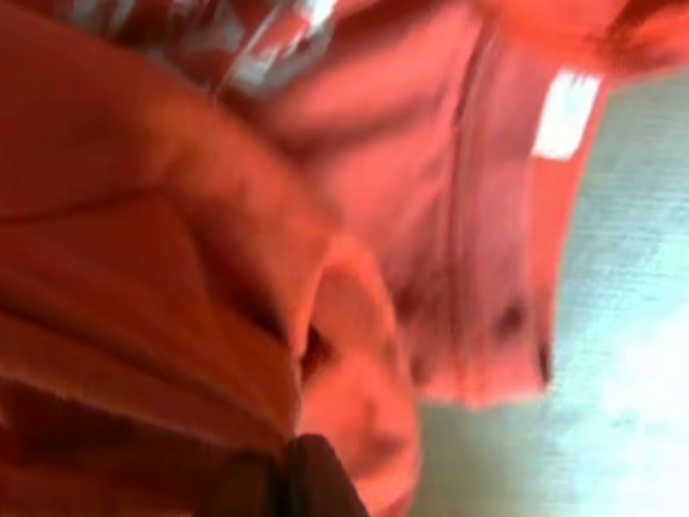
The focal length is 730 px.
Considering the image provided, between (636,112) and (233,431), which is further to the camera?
(636,112)

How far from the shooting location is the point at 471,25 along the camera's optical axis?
19.3 cm

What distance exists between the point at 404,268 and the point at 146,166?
0.291 ft

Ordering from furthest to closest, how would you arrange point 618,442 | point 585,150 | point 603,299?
point 618,442 > point 603,299 > point 585,150

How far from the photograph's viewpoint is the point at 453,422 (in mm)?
260

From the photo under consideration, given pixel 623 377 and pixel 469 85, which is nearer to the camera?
pixel 469 85

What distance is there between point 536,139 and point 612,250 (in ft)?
0.15

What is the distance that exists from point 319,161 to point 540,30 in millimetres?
68

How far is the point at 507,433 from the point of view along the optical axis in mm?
260

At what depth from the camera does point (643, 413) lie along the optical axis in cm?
25.3

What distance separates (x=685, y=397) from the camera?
0.819ft

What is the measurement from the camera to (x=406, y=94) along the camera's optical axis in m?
0.20

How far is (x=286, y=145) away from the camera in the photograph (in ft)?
0.67

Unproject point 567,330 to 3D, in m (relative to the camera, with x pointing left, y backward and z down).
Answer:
(-0.071, -0.242, 0.023)

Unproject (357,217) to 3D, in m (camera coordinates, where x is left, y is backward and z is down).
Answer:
(-0.003, -0.212, -0.012)

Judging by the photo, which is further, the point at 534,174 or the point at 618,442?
the point at 618,442

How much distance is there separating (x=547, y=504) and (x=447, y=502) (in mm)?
35

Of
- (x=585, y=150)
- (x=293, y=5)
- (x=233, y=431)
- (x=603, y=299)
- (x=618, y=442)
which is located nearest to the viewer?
(x=233, y=431)

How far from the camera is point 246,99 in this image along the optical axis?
201 mm

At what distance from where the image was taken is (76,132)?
15.8 cm

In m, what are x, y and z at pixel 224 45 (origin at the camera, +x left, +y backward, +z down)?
(0.034, -0.196, -0.059)

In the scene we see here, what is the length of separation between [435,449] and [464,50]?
0.464 feet

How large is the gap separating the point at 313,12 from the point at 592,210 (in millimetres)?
103
